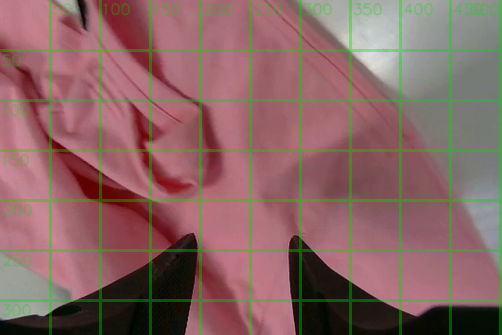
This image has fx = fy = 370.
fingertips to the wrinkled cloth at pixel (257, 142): 0.05 m
